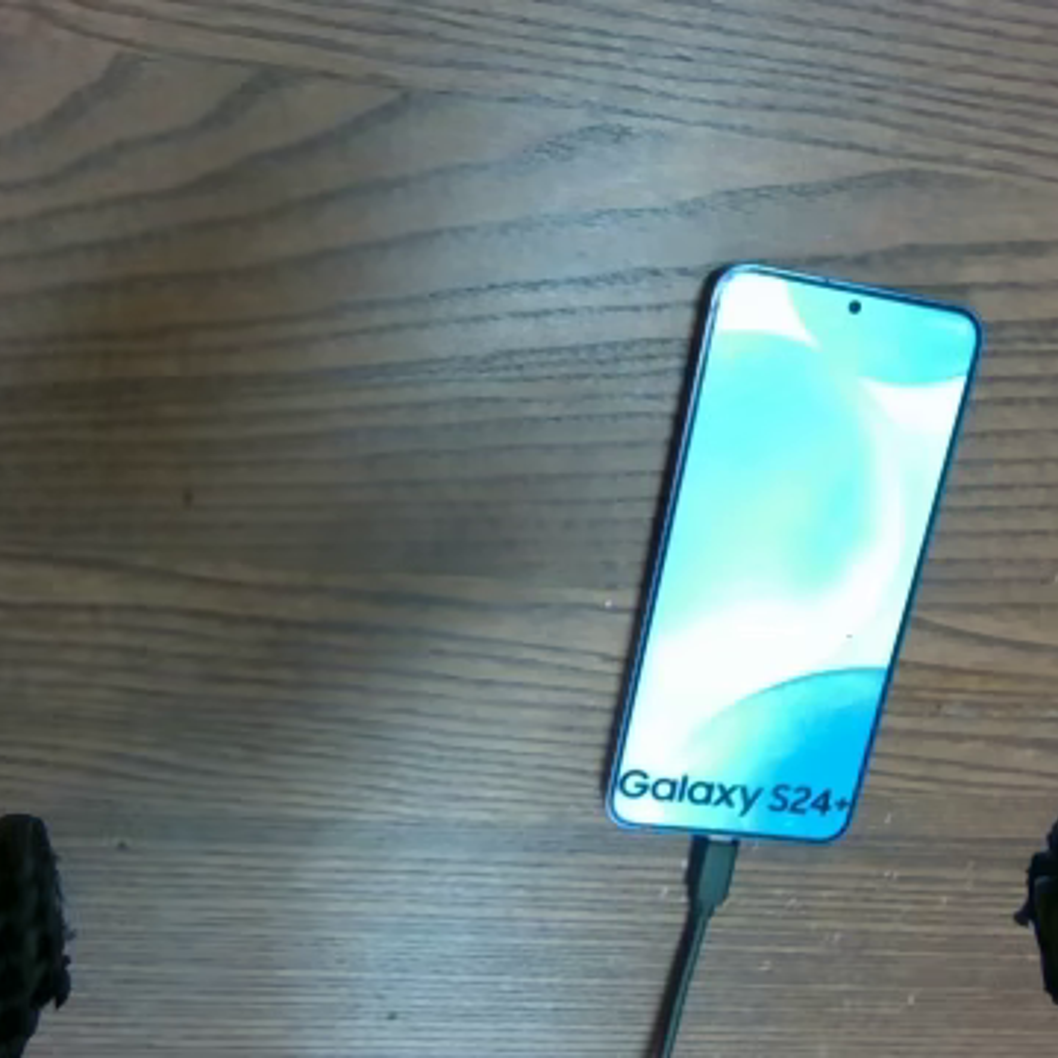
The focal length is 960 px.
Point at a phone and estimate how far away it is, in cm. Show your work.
Location: (794, 559)
Endpoints: (734, 837), (851, 285)
Span in the image = sqrt((851 - 734)**2 + (837 - 285)**2) = 564 px
Physical span ~ 15.7 cm
Depth = focal length * physical span / span in the image = 960 * 15.7 / 564 = 26.7 cm
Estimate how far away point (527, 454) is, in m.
0.251
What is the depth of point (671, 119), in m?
0.235
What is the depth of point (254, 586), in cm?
25.0
